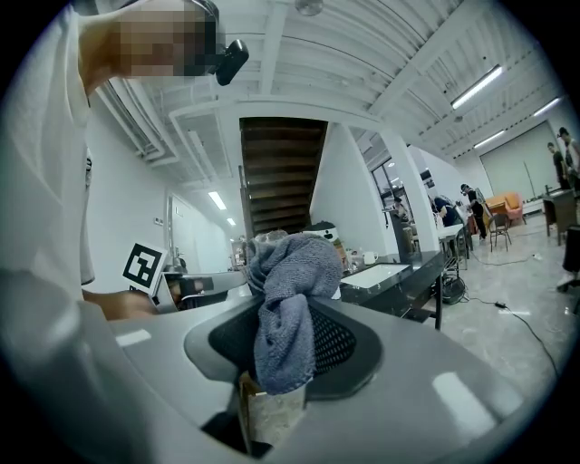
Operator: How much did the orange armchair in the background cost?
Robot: I can't tell its price from a photo.
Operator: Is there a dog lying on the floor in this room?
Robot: No, I don't see a dog on the floor.
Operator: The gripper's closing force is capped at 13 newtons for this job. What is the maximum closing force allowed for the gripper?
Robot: The gripper's closing force is capped at 13 newtons.
Operator: Depth to the surface at (184, 175), please. I need it in feet. No need to be exact.
Robot: Looks like 7 ft.
Operator: Compute the norm of the vector from the surface at (283, 156) to the surface at (313, 207). I need it in feet. No need to be exact.
Robot: roughly 4 ft
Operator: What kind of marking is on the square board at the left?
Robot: A blocky black-and-white pattern
Operator: What is the Euclidean distance between the bunched blue-grey cloth at (285, 300) and the surface at (372, 236)? I need it in feet. No need to be exact.
Robot: 6 ft
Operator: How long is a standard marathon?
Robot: A standard marathon is about 42.2 kilometres long.
